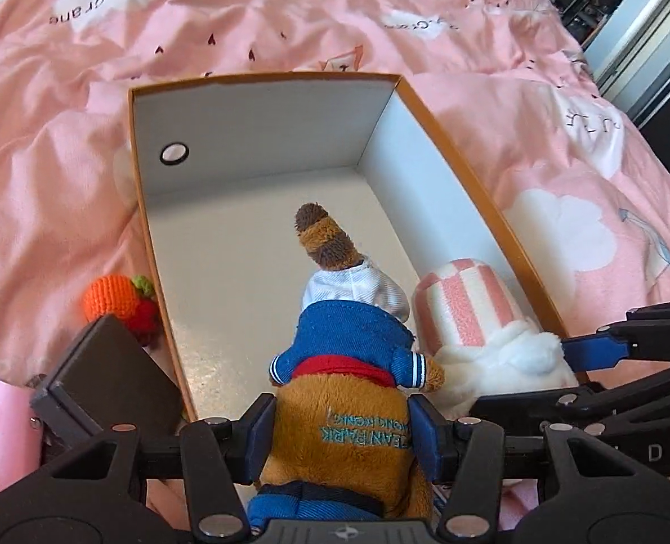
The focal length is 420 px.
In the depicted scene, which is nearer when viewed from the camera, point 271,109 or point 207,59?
point 271,109

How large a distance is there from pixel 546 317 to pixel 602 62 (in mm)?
3239

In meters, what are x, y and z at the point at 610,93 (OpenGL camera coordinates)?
(1.307, 0.892, -1.573)

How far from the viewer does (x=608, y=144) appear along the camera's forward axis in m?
0.50

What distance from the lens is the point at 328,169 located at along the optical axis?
390mm

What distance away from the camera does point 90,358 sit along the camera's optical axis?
0.19 metres

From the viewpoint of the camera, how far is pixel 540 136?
1.391 feet

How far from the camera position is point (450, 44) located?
0.60 m

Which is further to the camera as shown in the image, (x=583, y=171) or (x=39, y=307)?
(x=583, y=171)

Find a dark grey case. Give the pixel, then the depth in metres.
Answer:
[114,377], 0.198 metres

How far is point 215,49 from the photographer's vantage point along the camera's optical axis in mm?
435

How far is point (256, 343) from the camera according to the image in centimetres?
29.2

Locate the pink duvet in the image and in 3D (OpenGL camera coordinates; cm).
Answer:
(7, 152), at (-27.7, 10.8, -26.6)

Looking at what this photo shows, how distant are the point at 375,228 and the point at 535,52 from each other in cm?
70.8

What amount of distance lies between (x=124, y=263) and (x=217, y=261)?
7.2cm

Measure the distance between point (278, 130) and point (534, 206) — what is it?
0.22 m

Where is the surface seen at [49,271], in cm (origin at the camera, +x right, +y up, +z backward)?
(-20.0, 0.4, -24.6)

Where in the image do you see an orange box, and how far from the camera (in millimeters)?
[479, 203], 276 millimeters

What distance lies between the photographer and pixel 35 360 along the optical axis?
0.22 meters

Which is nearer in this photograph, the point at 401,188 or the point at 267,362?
the point at 267,362

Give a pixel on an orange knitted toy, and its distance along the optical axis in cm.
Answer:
[110, 296], 23.9 cm

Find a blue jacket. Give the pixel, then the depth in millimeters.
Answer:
(349, 332), 155 millimeters
